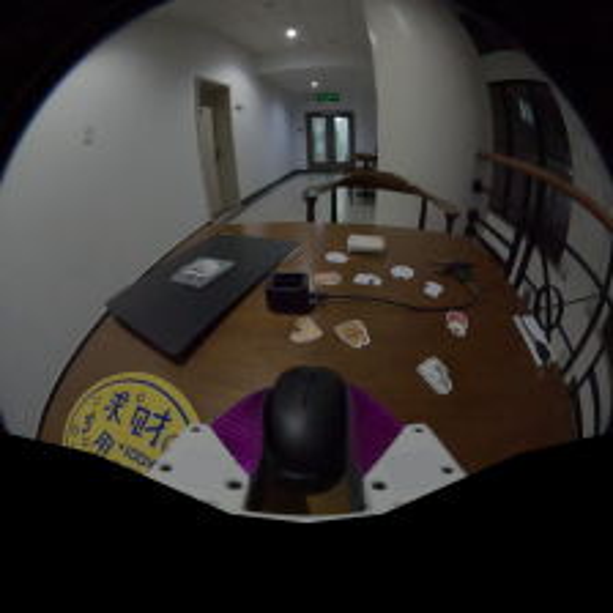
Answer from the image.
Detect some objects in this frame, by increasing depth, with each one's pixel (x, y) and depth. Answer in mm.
- small sticker: [433, 370]; 212 mm
- small sticker: [458, 324]; 261 mm
- small sticker: [354, 332]; 264 mm
- small sticker: [307, 329]; 271 mm
- black charging dock: [285, 294]; 281 mm
- black laptop: [173, 307]; 291 mm
- small sticker: [431, 288]; 325 mm
- small sticker: [329, 277]; 355 mm
- small sticker: [403, 272]; 362 mm
- small sticker: [201, 272]; 365 mm
- wooden chair: [365, 179]; 1043 mm

